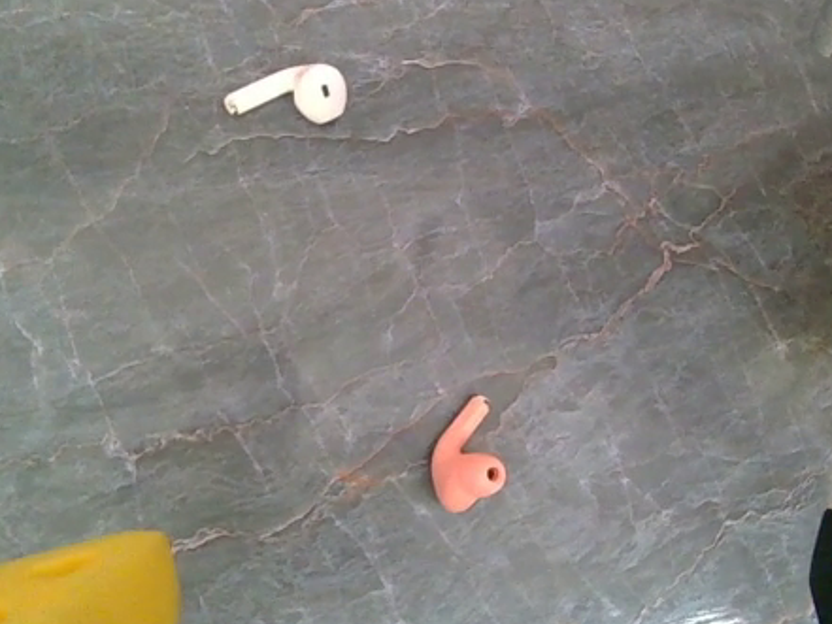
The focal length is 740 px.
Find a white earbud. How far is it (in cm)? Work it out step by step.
Pixel: (316, 83)
Edges: (229, 94), (346, 94)
Span in pixels = 346 − 229 = 117 px
Actual span ≈ 3.2 cm
Distance from the camera = focal length × actual span ÷ span in pixels = 740 × 3.2 ÷ 117 = 20.2 cm
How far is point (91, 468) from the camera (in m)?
0.19
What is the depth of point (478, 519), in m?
0.21
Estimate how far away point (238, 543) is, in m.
0.19
